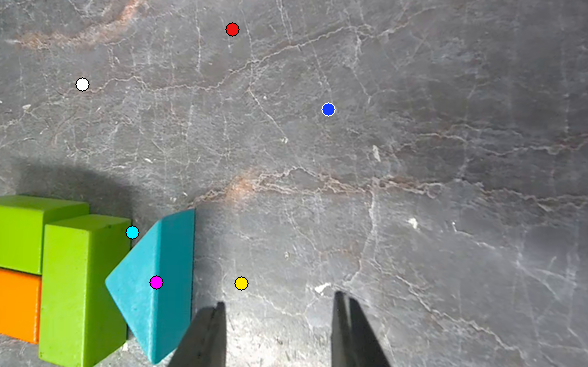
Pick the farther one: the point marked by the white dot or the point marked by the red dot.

point marked by the white dot

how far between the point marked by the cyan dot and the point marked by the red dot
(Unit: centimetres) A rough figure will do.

11

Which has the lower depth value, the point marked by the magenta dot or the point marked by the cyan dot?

point marked by the magenta dot

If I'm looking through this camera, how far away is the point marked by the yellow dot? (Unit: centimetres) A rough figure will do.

19

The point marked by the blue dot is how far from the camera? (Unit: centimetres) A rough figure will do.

17

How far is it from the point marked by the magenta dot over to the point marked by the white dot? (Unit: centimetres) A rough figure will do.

12

